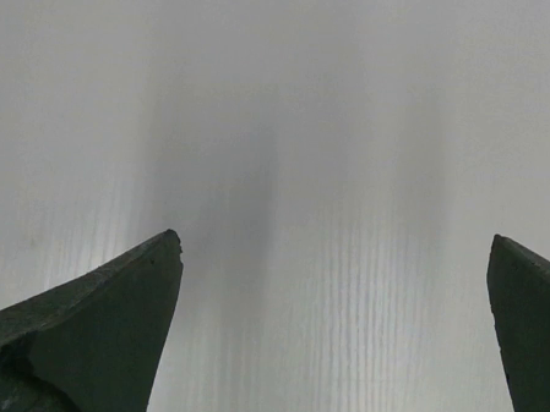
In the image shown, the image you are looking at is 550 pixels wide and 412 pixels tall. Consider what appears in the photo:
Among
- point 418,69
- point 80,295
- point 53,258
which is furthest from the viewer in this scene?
point 418,69

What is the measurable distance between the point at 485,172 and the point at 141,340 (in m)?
0.219

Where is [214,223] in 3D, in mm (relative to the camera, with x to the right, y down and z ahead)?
(-28, 8, 258)

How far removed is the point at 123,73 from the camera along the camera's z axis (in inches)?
10.11

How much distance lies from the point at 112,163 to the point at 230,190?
0.055 meters

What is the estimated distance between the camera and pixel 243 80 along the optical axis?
264 millimetres

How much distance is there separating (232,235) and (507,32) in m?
0.194

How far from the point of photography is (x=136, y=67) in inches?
10.15

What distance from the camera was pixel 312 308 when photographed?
0.261m

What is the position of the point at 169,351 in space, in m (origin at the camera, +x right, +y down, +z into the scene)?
(-0.047, 0.066, 0.251)

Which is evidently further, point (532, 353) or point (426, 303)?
point (426, 303)

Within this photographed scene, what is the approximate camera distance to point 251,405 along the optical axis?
0.835ft

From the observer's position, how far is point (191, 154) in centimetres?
25.9

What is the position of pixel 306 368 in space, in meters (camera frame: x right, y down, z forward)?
(0.016, 0.079, 0.259)

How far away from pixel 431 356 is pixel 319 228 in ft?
0.292

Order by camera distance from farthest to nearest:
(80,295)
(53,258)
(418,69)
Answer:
1. (418,69)
2. (53,258)
3. (80,295)

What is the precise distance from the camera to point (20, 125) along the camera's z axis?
0.818 ft

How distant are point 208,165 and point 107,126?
49 mm

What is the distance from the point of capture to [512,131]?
0.283m

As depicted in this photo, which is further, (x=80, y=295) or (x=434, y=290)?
(x=434, y=290)

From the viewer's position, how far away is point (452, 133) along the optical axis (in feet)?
0.913

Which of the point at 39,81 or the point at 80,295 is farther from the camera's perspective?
the point at 39,81

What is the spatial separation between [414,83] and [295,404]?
17.5 cm
